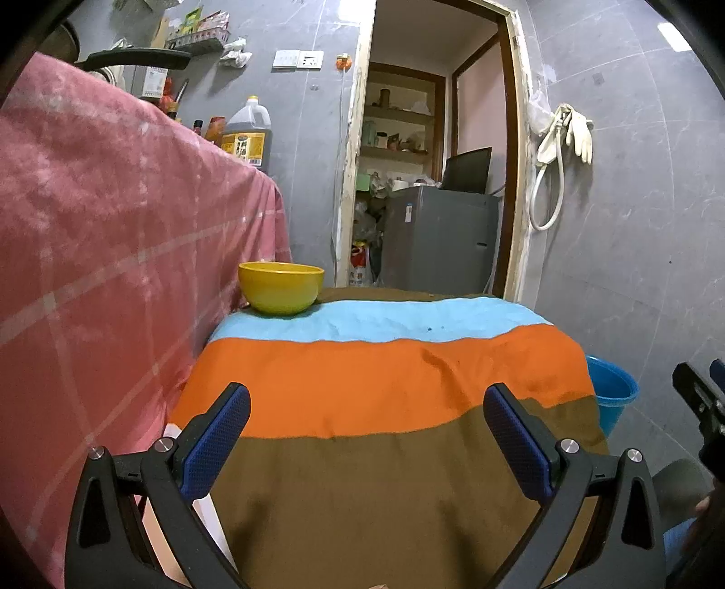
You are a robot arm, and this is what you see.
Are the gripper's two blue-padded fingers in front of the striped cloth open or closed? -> Open
Find which of pixel 306,203 and the yellow bowl at 281,289 lies farther from the camera. -> Pixel 306,203.
how far is it the striped cloth at 385,376 to the yellow bowl at 281,289
Use mm. -> Approximately 195 mm.
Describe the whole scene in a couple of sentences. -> A surface covered with a brown, orange and light blue striped cloth fills the middle of a grey-tiled room, with a yellow bowl at its far left and a pink checked cloth hanging beside it. Behind it, an open doorway shows a grey appliance and shelves holding assorted items, and pale gloves and a hose hang on the wall to the right. Two dark gripper fingers with blue pads reach in from the bottom.
What distance separates the striped cloth at 385,376 from the camera, in mm? -> Approximately 257 mm.
